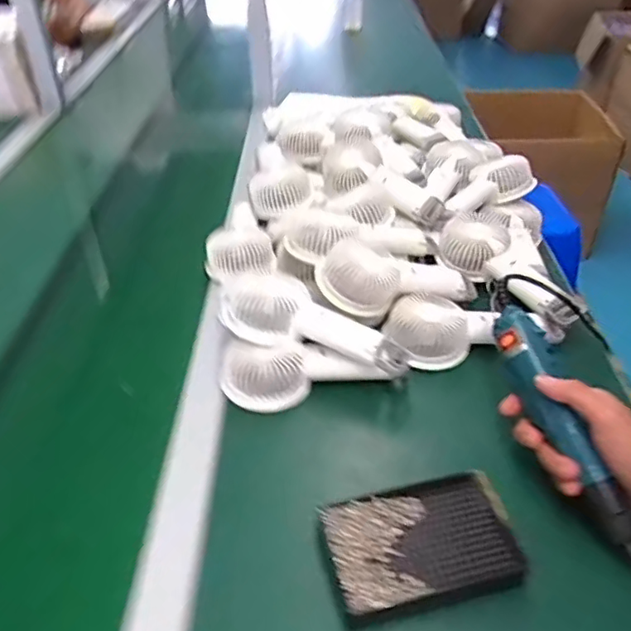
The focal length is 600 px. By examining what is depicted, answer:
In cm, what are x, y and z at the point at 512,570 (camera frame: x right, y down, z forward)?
(14.2, 18.3, 43.0)

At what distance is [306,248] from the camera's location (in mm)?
678

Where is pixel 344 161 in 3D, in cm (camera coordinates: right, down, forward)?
(3.7, -20.0, 78.6)

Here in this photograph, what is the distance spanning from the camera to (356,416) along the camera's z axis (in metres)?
0.569

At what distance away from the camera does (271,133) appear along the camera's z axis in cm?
106.8

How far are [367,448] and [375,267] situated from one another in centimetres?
19.1

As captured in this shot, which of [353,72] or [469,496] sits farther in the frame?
[353,72]

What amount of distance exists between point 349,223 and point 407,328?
0.507 ft

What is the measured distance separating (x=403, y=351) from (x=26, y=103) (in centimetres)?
99.2

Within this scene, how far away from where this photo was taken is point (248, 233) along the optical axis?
2.488 ft

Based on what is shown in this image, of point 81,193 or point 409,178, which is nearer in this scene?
point 409,178

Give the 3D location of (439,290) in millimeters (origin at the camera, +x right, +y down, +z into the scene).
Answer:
(135, -27, 657)

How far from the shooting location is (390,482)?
0.525 meters

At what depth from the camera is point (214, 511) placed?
518 millimetres

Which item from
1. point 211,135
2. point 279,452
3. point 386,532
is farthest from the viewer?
point 211,135

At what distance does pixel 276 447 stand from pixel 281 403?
44 millimetres

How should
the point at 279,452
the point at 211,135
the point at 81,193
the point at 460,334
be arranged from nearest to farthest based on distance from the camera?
the point at 279,452 < the point at 460,334 < the point at 81,193 < the point at 211,135

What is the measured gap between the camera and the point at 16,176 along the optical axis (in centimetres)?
98.5

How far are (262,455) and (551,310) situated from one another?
0.341m

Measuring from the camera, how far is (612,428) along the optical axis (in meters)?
0.449

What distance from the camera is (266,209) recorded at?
798mm

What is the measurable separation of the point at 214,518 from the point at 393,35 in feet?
4.473

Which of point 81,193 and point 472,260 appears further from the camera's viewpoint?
point 81,193
